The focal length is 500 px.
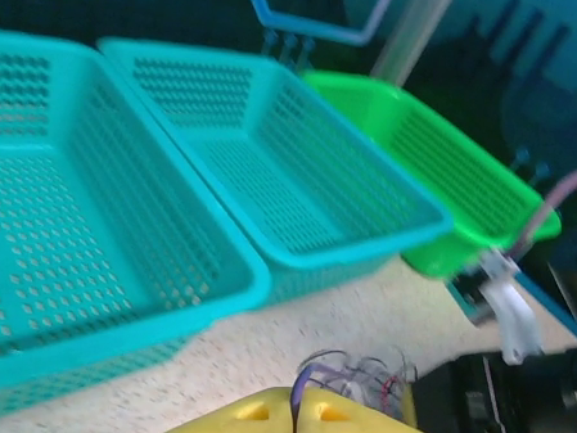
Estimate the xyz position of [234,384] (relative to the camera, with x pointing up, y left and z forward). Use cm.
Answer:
(-13.2, 4.2, 38.7)

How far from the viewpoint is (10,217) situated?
423 mm

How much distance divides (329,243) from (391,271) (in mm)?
83

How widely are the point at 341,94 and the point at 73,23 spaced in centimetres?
39.7

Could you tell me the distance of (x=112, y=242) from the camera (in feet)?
1.47

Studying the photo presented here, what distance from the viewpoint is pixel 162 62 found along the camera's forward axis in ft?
1.90

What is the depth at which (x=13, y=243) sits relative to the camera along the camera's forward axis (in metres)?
0.40

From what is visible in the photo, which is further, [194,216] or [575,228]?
[575,228]

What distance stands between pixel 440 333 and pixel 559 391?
0.25 metres

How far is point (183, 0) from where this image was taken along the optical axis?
599 millimetres

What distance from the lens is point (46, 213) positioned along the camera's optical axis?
17.48 inches

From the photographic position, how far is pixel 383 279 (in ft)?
1.89

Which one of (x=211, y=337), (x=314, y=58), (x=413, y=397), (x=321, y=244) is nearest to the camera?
(x=413, y=397)

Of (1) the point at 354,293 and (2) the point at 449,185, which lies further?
(2) the point at 449,185

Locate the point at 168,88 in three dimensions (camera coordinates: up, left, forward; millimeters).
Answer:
(152, 142, 598)

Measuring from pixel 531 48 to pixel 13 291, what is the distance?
0.72 metres

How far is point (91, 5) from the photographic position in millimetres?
544
